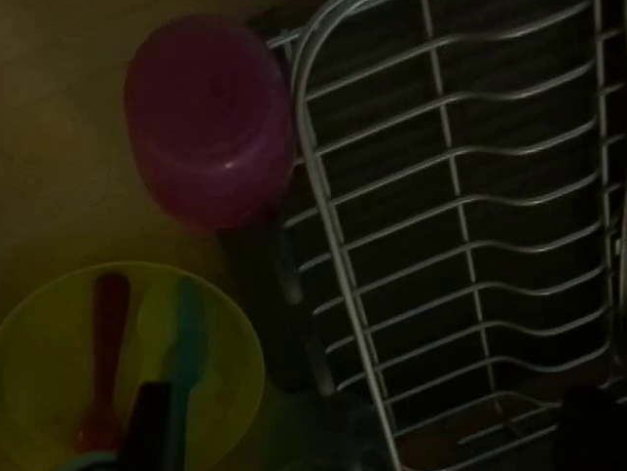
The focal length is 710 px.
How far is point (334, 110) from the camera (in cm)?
37.2
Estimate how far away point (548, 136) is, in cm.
39.3
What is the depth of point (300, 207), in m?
0.353
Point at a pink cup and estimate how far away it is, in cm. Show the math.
Location: (210, 133)
Endpoints: (130, 135), (290, 109)
Size in pixels = sqrt((290 - 130)^2 + (135 - 109)^2) = 162 px
True size: about 6.0 cm
Depth = focal length * true size / size in pixels = 710 * 6.0 / 162 = 26.3 cm
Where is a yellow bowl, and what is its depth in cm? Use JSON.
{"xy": [38, 359], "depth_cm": 46.6}
